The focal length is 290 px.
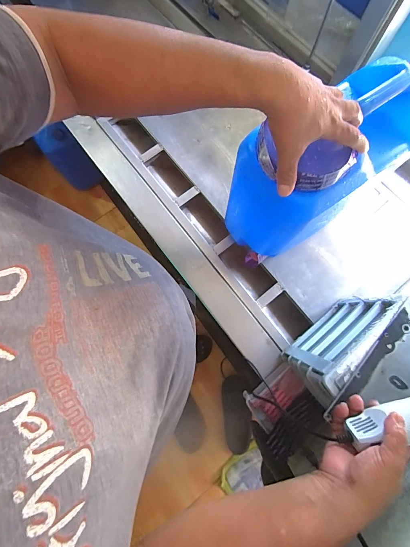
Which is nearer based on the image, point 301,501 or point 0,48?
point 0,48

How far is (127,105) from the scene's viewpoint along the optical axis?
268 mm

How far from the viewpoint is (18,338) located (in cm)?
20.9

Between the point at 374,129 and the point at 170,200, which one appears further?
the point at 170,200

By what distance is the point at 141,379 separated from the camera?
30.8 cm

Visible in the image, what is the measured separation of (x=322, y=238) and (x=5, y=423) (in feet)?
2.531

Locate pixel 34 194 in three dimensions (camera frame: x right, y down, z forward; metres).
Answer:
(-0.172, -0.084, 0.287)

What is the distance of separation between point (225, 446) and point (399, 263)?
0.968 m

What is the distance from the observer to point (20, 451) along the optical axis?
0.618 feet

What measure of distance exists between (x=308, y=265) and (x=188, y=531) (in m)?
0.601

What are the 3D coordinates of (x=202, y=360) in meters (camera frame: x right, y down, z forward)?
(-0.008, 0.367, 1.384)

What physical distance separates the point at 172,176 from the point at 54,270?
0.692 meters

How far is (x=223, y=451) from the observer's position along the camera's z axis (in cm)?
126.4

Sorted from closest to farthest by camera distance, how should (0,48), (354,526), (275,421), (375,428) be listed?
1. (0,48)
2. (354,526)
3. (375,428)
4. (275,421)

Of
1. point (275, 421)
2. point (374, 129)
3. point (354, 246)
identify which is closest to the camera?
point (374, 129)

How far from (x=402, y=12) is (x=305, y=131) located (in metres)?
0.720

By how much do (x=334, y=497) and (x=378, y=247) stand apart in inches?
25.48

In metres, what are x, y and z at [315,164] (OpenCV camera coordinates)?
(0.142, -0.144, 0.346)

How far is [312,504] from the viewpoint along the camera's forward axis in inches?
13.89

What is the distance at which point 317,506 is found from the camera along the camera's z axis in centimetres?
35.1

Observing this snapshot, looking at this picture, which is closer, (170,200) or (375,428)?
(375,428)

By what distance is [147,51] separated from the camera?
224 millimetres

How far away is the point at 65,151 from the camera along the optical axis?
1169 millimetres
